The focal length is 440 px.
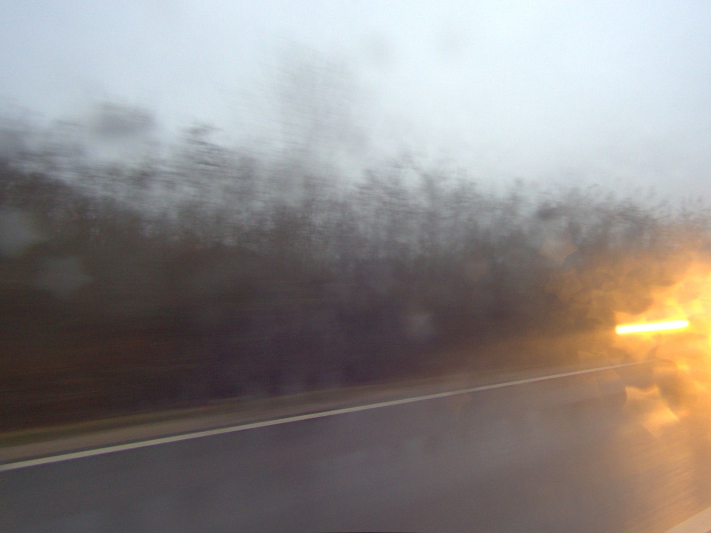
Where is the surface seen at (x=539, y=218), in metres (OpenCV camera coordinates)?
(11.87, -2.98, 27.70)

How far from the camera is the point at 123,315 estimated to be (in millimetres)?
8081

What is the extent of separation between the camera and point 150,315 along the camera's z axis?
8.47 meters

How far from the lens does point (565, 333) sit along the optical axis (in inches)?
558

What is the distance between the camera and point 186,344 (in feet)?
27.5

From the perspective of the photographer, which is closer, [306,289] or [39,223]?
[306,289]

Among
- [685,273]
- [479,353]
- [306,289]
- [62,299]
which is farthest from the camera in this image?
[685,273]

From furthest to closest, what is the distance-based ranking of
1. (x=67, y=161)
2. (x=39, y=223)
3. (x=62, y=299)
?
(x=67, y=161) → (x=39, y=223) → (x=62, y=299)

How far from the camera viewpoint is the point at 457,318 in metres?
11.9

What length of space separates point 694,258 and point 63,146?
29.7m

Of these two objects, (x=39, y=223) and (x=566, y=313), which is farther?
(x=39, y=223)

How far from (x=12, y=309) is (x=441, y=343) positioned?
9001 millimetres

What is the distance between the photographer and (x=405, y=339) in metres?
11.0

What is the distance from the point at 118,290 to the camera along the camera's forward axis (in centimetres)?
827

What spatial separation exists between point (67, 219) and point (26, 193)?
9.18ft

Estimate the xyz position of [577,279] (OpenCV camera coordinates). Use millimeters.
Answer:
(8102, 453, 15621)

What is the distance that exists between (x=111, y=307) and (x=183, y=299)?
1.23 metres

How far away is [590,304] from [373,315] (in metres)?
9.12

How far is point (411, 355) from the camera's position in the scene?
1091cm

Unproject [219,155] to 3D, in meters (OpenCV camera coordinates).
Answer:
(-2.66, -2.08, 8.71)

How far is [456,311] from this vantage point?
475 inches

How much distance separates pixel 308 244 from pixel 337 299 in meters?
1.89

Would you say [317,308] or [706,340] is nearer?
[706,340]
